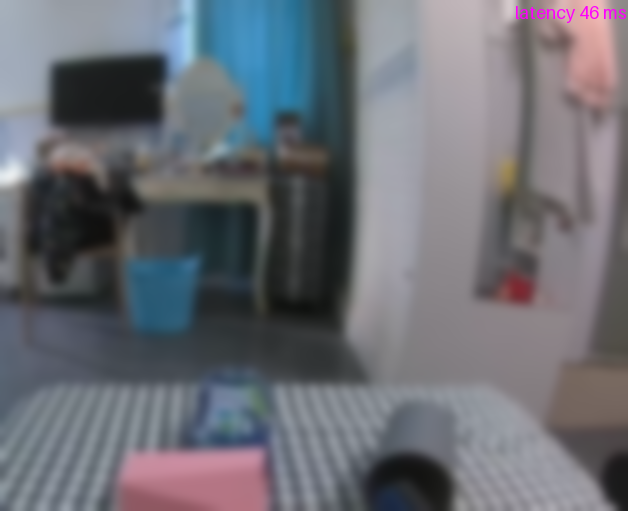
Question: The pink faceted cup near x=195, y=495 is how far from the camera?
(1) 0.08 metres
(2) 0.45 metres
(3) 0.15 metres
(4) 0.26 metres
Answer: 4

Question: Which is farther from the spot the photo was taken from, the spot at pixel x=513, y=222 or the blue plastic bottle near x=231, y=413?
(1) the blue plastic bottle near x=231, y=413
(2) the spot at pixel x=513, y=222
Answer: 2

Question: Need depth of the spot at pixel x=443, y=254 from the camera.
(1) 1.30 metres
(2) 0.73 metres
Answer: 1

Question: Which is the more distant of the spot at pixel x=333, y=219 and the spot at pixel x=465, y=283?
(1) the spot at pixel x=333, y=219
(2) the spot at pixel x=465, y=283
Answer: 1

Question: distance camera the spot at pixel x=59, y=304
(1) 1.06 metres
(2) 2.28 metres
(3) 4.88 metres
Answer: 2

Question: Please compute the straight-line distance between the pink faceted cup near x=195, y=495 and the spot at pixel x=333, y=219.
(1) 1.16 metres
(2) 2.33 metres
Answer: 2

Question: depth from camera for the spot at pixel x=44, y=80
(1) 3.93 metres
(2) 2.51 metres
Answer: 2

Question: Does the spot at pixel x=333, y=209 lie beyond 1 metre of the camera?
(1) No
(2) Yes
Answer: 2

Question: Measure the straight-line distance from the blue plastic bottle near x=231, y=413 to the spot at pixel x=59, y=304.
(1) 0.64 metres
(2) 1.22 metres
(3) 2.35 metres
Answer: 3

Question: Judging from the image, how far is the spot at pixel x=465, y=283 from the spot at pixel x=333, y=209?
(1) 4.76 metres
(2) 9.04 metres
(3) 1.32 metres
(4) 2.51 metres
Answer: 3

